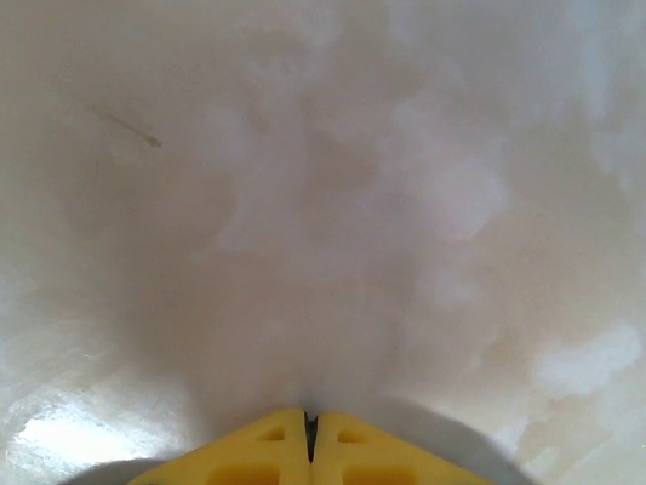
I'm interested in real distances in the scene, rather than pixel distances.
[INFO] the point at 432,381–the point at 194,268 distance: 53 mm.
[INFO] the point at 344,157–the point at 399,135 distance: 10 mm.
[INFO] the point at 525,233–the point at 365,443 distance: 50 mm.
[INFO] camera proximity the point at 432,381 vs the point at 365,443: The point at 365,443.
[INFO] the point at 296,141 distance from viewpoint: 79 mm.
